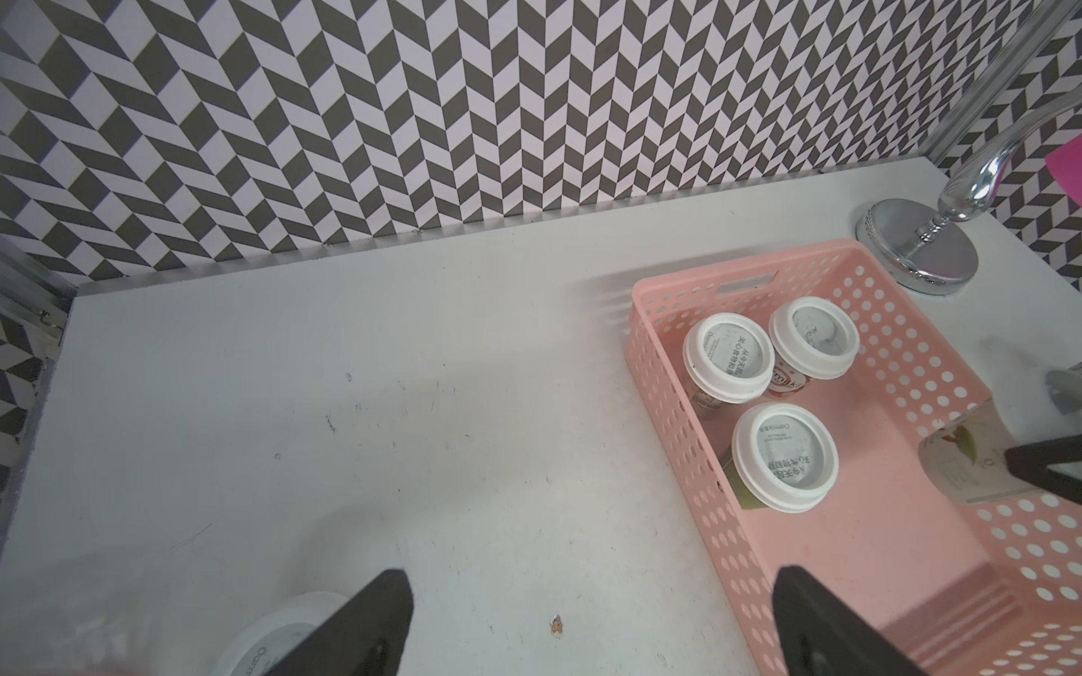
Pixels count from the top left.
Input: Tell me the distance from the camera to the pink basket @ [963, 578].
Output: About 31.2 cm from the camera.
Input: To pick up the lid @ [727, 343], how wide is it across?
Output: Something like 6.9 cm.
